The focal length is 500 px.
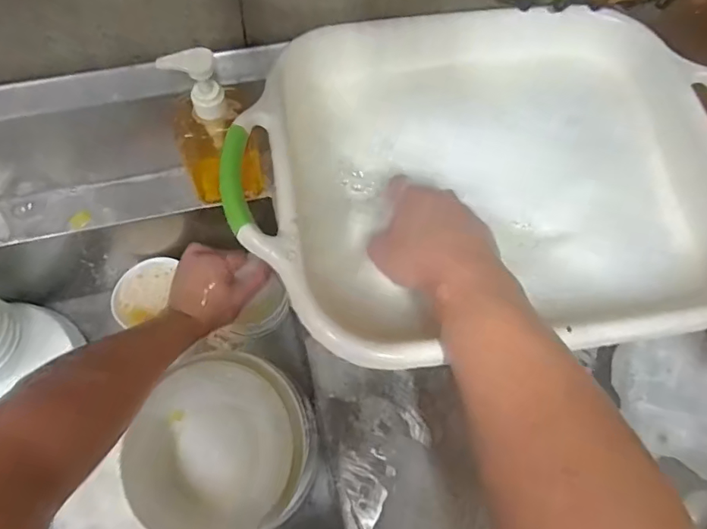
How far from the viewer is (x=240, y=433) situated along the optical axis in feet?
1.88

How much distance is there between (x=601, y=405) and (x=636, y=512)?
5.5 centimetres

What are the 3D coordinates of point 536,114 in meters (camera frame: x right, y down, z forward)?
(0.192, -0.160, 0.525)

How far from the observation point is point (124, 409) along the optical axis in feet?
1.39

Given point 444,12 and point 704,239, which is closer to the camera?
point 704,239

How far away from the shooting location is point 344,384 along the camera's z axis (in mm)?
531

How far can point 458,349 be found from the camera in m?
0.34

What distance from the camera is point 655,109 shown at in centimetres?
49.8

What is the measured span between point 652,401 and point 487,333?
12.97 inches

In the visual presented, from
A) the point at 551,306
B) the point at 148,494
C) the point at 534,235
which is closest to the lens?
the point at 551,306

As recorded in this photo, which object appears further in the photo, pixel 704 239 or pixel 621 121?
pixel 621 121

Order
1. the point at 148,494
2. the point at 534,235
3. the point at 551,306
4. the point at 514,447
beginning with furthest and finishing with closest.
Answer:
1. the point at 148,494
2. the point at 534,235
3. the point at 551,306
4. the point at 514,447

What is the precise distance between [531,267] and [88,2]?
46.1 cm

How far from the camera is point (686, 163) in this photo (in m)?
0.48

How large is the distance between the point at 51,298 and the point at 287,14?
0.54m

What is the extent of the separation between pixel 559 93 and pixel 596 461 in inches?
15.13

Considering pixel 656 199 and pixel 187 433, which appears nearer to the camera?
pixel 656 199

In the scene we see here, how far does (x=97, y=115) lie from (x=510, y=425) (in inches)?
21.94

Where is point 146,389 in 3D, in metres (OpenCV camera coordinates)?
(-0.190, 0.112, 0.452)

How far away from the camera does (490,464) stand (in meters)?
0.31

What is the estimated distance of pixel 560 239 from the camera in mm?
485

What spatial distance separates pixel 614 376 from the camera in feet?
1.86

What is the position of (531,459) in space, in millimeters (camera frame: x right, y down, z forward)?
(95, 105, 291)
